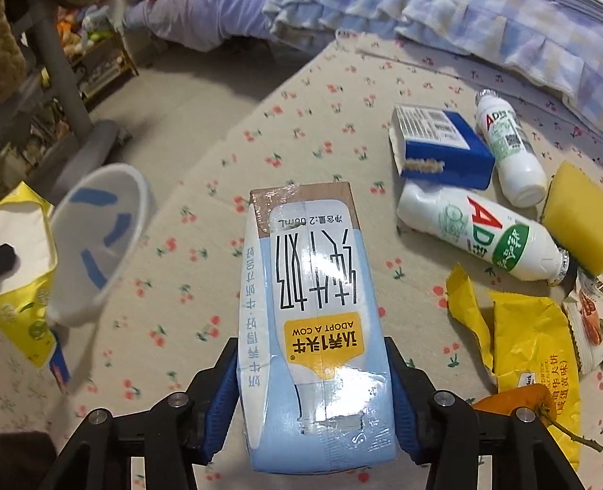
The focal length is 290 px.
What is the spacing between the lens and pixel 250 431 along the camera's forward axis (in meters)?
0.079

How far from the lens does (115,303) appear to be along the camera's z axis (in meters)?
0.189

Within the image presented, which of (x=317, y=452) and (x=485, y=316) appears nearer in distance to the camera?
(x=317, y=452)

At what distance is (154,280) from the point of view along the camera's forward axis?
7.53 inches

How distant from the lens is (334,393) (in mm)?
84

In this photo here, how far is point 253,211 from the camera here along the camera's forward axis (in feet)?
0.410

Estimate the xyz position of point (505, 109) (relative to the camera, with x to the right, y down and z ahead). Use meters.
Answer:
(0.162, -0.115, 0.172)

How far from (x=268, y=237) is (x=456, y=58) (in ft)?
1.047

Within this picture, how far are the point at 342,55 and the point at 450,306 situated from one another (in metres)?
0.303

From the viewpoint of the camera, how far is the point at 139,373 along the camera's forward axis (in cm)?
16.0

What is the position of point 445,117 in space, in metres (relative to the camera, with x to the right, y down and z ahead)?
(0.104, -0.096, 0.178)

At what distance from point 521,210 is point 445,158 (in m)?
0.091

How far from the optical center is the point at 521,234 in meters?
0.127

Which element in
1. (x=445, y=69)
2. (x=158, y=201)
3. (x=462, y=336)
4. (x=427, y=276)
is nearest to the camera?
(x=462, y=336)

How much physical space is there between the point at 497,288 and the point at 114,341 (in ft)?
0.879

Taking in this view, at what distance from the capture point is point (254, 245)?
0.117m

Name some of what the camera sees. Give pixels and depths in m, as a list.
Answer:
- bench (216, 166): 0.232 m

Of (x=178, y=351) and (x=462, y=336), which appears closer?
(x=462, y=336)
